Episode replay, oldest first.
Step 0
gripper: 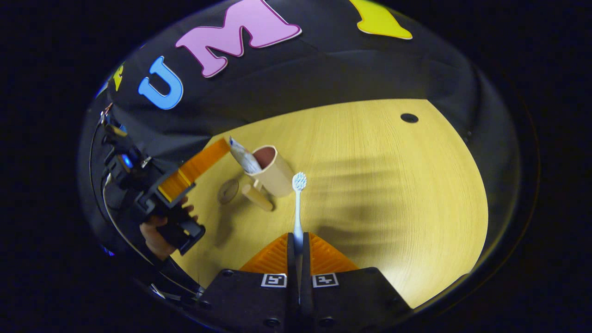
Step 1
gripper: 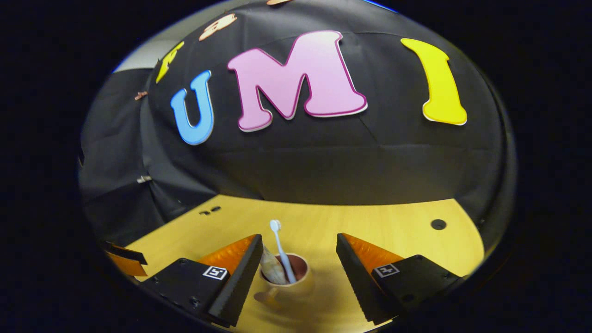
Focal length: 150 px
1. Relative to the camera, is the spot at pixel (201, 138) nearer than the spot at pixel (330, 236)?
no
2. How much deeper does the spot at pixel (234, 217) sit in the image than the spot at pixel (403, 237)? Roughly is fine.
roughly 27 centimeters
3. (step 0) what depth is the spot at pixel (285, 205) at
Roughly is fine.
roughly 30 centimeters
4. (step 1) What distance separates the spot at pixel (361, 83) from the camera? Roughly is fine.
roughly 26 centimeters
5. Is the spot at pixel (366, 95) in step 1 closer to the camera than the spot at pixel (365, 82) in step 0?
yes
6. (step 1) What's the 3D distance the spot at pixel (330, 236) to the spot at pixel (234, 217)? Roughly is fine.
roughly 37 centimeters
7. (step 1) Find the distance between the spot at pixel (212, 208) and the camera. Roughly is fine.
roughly 60 centimeters
